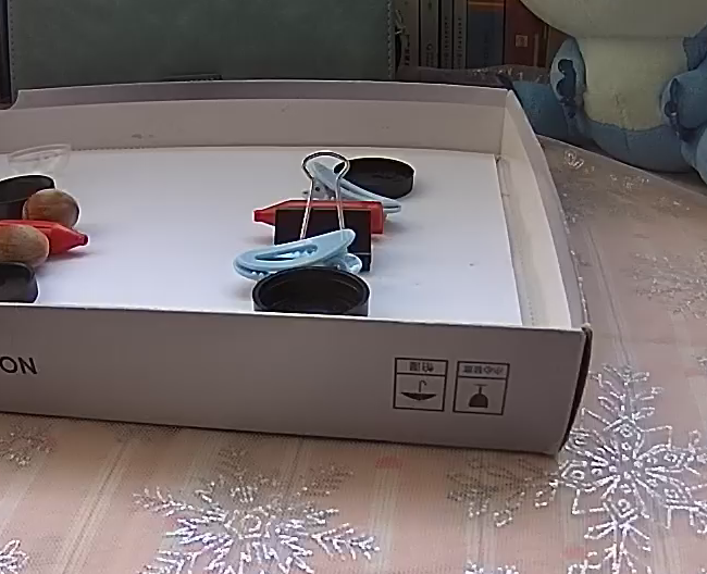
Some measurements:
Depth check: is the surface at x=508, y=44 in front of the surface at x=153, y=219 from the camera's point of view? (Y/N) N
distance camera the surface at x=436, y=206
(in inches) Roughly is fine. It's roughly 13 in from the lens.
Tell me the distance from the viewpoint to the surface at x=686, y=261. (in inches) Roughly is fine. About 12 in.
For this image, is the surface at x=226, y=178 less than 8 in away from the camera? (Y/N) N
